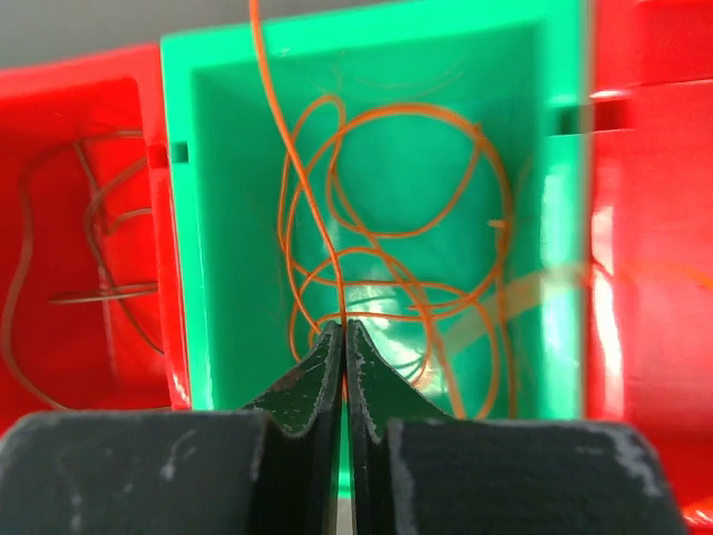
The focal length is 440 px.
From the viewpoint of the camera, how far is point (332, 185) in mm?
202

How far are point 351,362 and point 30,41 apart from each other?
0.866 feet

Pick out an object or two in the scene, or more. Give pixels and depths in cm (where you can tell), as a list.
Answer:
- dark cable (98, 254)
- green bin (189, 222): 13.5 cm
- red bin (134, 167): 22.5 cm

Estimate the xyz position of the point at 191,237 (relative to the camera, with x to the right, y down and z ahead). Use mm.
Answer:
(-51, -10, 135)

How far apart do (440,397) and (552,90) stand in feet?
0.465

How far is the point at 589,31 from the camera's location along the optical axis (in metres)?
0.105

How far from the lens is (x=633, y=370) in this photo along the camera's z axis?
0.180 metres

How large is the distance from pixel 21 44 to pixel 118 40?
0.208ft

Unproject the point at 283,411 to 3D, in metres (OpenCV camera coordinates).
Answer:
(-0.013, 0.024, 0.075)

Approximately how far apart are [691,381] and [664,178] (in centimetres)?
8.2

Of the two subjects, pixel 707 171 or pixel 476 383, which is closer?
pixel 707 171

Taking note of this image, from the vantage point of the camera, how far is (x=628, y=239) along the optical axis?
17.3cm

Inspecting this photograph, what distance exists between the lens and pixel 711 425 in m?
0.175

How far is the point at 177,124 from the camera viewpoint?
0.433ft

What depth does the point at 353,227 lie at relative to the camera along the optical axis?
0.668 ft

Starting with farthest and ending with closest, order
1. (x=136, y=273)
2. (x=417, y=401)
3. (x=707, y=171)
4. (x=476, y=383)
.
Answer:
(x=136, y=273)
(x=476, y=383)
(x=707, y=171)
(x=417, y=401)

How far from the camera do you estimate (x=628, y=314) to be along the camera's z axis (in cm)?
17.8

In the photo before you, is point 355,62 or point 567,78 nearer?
point 567,78
